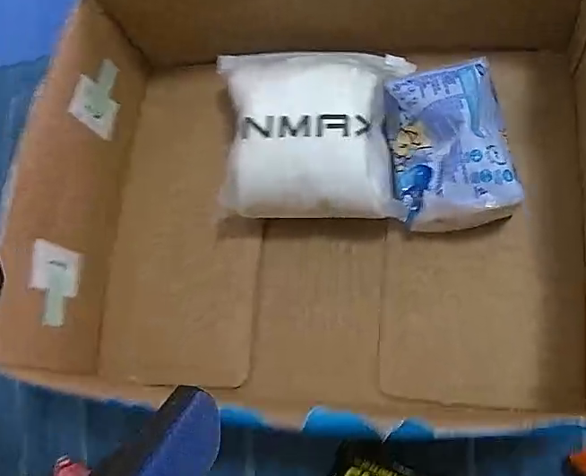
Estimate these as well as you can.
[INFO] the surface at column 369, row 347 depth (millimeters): 324
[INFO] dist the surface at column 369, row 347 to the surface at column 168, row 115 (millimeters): 233
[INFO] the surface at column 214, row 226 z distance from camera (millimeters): 377
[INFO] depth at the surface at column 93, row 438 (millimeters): 365
